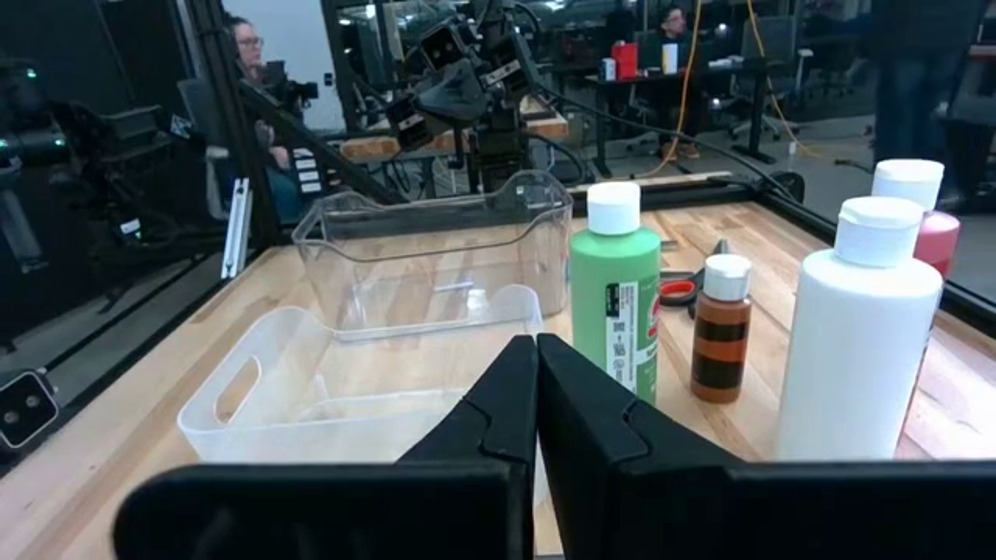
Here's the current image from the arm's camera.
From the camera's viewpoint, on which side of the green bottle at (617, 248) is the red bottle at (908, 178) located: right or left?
Right
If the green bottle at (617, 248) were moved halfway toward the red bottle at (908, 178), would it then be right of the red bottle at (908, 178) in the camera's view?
No
